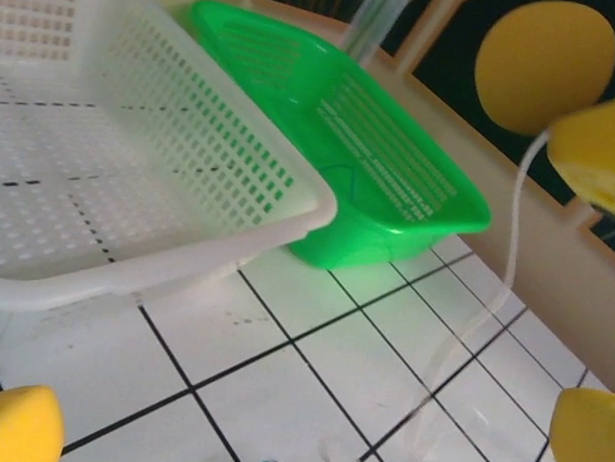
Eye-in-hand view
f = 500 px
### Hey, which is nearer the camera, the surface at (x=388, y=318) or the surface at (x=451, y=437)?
surface at (x=451, y=437)

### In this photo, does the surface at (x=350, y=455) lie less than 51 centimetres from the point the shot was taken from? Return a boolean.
true

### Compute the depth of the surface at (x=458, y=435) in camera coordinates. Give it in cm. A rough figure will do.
42

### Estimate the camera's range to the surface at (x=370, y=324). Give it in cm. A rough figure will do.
46

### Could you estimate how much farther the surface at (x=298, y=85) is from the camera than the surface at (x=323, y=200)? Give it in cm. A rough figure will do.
35

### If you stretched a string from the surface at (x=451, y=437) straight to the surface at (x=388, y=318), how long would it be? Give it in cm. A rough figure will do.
12

